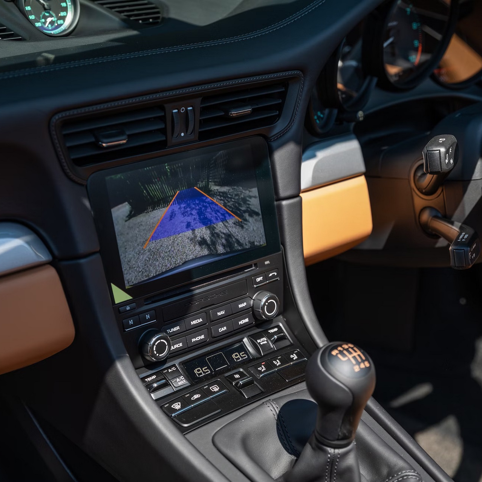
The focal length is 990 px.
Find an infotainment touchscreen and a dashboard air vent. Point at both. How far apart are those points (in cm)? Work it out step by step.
Infotainment touchscreen: pixel (184, 214), depth: about 104.7 cm
Dashboard air vent: pixel (115, 135), depth: about 96.1 cm
Offset in the image plane: about 9.9 cm
Depth offset = 104.7 - 96.1 = 8.6 cm
Total distance = sqrt(offset in the image plane^2 + depth offset^2) = sqrt(9.9^2 + 8.6^2) = 13.1 cm
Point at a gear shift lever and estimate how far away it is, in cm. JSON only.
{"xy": [339, 390], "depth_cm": 87.0}
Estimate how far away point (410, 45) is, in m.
1.35
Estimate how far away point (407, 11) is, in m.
1.31
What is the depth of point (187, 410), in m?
1.02
